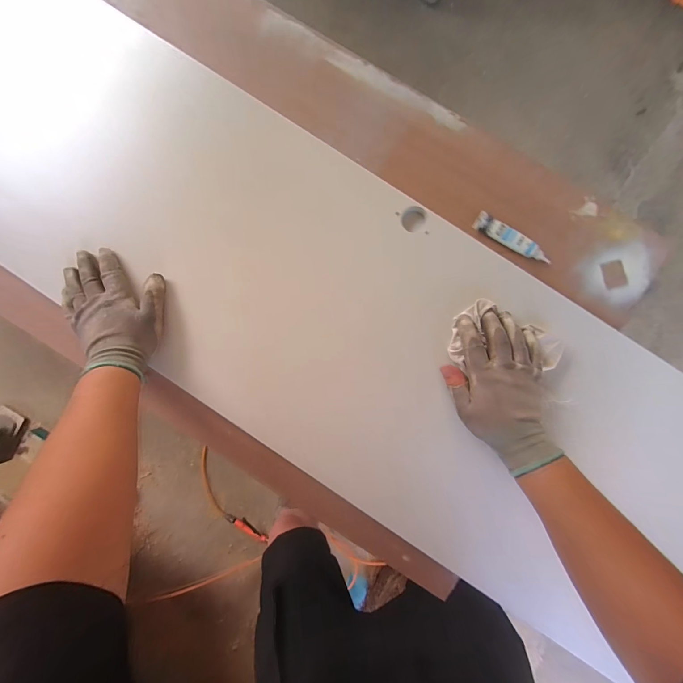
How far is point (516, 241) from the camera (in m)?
0.401
